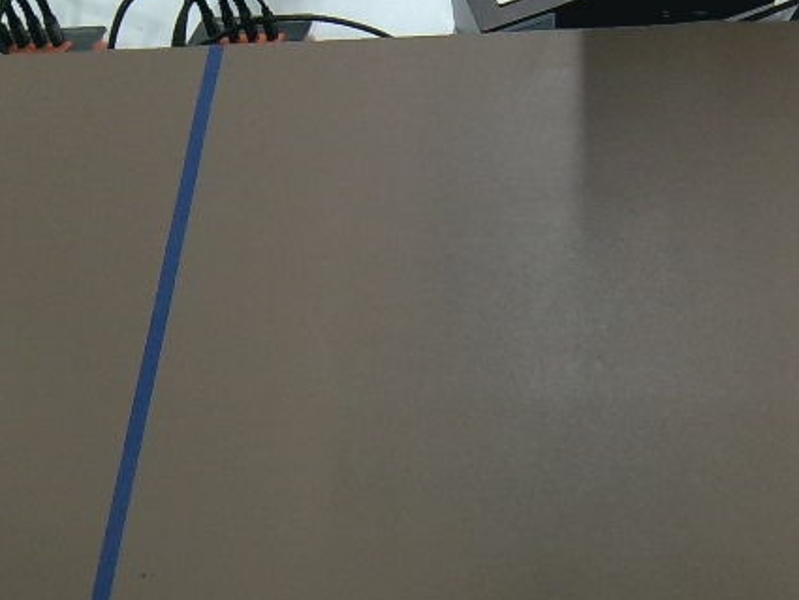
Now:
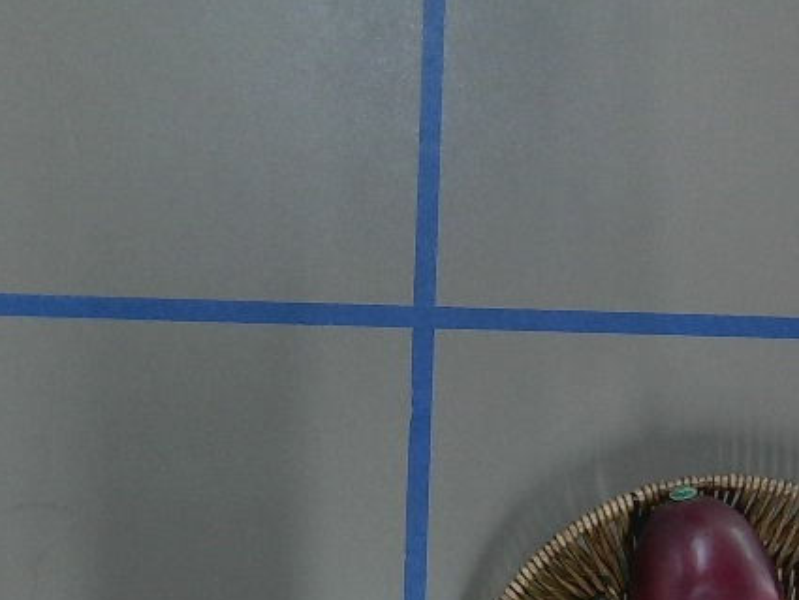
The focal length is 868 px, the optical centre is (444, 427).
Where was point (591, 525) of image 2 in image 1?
out of view
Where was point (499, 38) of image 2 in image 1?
out of view
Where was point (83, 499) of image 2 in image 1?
out of view
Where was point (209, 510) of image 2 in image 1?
out of view
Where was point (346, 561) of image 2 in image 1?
out of view
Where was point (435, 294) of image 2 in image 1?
out of view
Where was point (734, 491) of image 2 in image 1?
out of view
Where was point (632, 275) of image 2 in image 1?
out of view
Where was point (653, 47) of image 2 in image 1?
out of view
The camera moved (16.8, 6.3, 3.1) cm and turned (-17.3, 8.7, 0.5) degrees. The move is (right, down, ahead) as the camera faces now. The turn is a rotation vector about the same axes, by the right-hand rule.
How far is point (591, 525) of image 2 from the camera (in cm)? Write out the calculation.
In image 1: out of view, so can't triangulate
Depth ≈ 35.6 cm
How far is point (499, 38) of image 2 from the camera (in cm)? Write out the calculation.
In image 1: out of view, so can't triangulate
Depth ≈ 40.4 cm
